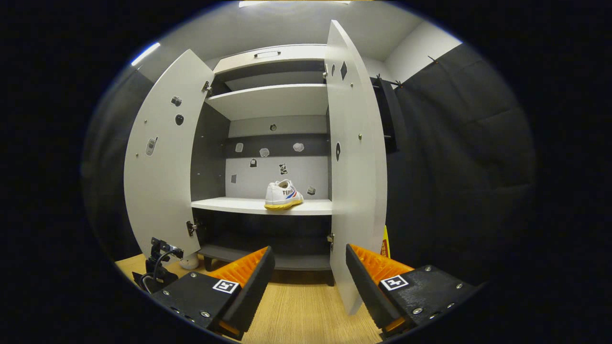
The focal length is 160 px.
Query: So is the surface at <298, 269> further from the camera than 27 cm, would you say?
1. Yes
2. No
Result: 1.
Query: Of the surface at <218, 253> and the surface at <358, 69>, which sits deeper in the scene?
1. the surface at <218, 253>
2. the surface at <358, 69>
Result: 1.
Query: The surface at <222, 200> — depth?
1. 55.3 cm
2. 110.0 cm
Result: 1.
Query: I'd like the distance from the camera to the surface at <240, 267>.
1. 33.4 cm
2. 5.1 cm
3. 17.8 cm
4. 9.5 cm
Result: 4.
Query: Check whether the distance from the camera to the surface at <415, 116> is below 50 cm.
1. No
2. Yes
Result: 1.
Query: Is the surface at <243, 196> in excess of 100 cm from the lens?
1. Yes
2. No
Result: 2.
